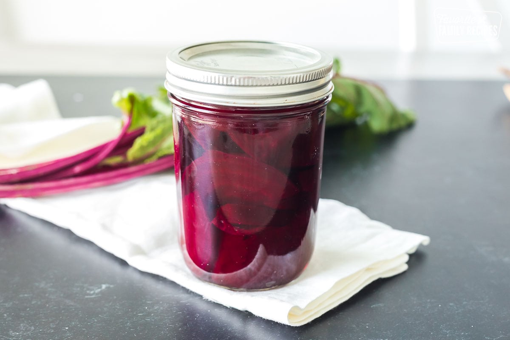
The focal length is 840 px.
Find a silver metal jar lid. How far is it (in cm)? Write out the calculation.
Pixel: (249, 73)
Edge pixels: (166, 73), (331, 75)
Span in pixels = √((331 - 166)² + (75 - 73)²) = 165 px
Physical span ≈ 8.6 cm
Depth = focal length · physical span / span in pixels = 840 · 8.6 / 165 = 43.8 cm
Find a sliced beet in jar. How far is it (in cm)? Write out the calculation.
Pixel: (249, 157)
Edge pixels: (247, 288), (249, 41)
Span in pixels = √((249 - 247)² + (288 - 41)²) = 247 px
Physical span ≈ 13.3 cm
Depth = focal length · physical span / span in pixels = 840 · 13.3 / 247 = 45.2 cm
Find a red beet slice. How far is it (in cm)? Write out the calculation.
Pixel: (238, 179)
Edge pixels: (185, 169), (297, 191)
Span in pixels = √((297 - 185)² + (191 - 169)²) = 114 px
Physical span ≈ 6.1 cm
Depth = focal length · physical span / span in pixels = 840 · 6.1 / 114 = 44.9 cm
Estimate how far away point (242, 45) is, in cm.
49.1
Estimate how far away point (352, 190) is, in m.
0.625
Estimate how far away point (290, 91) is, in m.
0.429
